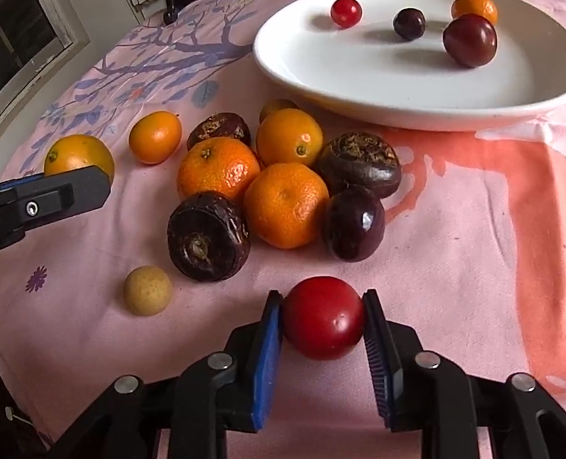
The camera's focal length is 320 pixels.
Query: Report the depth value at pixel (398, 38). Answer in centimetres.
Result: 21.7 cm
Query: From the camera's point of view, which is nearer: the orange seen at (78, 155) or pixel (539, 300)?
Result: pixel (539, 300)
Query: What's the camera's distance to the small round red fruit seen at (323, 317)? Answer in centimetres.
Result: 10.1 cm
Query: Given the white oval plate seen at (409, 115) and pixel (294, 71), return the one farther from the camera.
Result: pixel (294, 71)
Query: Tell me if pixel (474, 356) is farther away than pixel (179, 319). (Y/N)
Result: N
